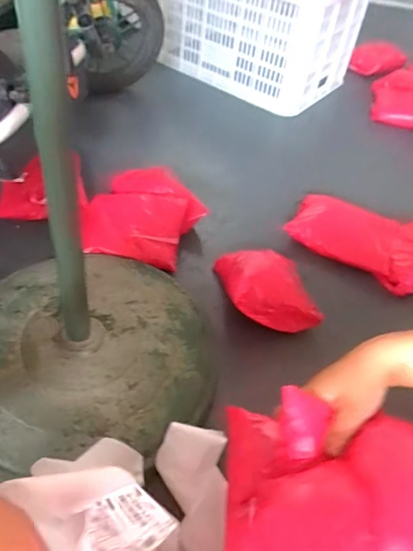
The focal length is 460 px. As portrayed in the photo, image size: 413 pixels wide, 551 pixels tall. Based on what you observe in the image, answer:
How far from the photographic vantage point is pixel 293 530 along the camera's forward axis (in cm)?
40.9

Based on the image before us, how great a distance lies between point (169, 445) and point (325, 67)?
131.5 cm

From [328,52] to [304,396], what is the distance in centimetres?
130.6

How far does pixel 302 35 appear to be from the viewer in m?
1.350

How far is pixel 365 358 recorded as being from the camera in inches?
19.70

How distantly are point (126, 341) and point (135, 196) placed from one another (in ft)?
1.213

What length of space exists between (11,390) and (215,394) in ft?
1.040

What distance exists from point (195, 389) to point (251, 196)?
1.064 meters

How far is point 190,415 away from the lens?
711 millimetres

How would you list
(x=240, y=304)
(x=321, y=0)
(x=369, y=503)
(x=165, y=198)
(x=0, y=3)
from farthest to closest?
(x=0, y=3) > (x=321, y=0) > (x=165, y=198) > (x=240, y=304) > (x=369, y=503)

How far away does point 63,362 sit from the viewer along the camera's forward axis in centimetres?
70.4

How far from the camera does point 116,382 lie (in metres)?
0.697

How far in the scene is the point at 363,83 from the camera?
5.265 ft

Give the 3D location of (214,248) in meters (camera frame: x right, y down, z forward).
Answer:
(0.016, -0.059, 1.018)

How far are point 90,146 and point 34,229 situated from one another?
1.627ft

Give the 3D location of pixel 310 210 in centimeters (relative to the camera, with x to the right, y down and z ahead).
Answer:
(23.5, -14.9, 106.3)

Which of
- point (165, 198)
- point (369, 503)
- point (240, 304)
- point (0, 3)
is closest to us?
point (369, 503)

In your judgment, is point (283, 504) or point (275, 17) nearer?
point (283, 504)

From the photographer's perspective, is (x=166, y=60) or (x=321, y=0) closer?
(x=321, y=0)

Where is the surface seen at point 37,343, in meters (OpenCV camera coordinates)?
(-0.267, 0.108, 0.724)

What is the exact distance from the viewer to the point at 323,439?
47.5cm

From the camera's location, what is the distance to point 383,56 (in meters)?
1.707

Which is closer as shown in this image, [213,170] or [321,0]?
[321,0]
